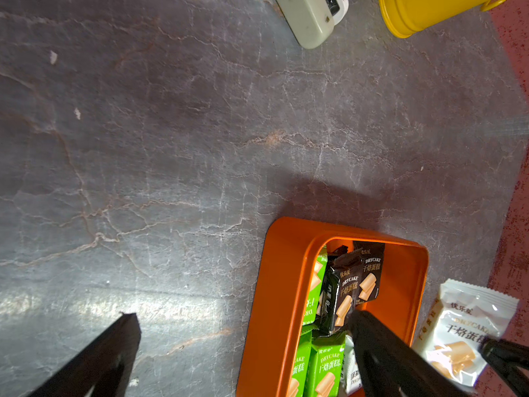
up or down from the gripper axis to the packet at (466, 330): down
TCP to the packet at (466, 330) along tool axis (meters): 0.053
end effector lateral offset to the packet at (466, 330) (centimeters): right: 18.0
